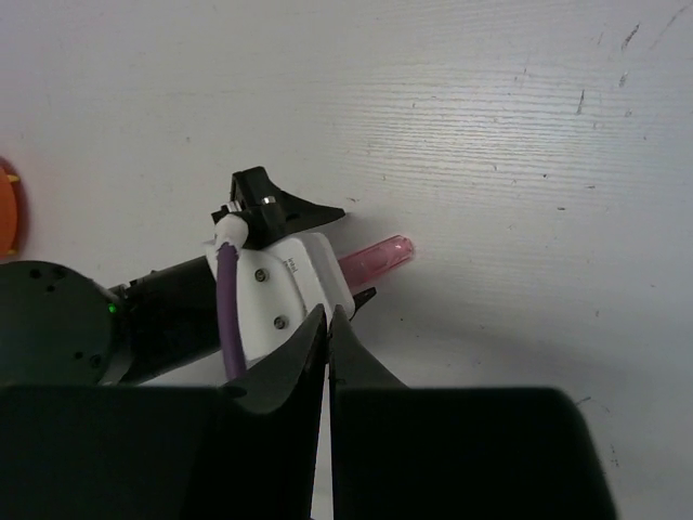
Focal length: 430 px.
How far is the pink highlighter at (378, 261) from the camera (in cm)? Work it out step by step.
Actual size: about 2.4 cm
Edges: (369, 246), (385, 273)
Size in pixels = sqrt((385 - 369)^2 + (273 - 246)^2) = 31 px
Distance = focal length * actual size / size in pixels = 430 * 2.4 / 31 = 33.3 cm
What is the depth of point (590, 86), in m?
0.269
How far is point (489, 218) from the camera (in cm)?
30.3
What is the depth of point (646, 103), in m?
0.259
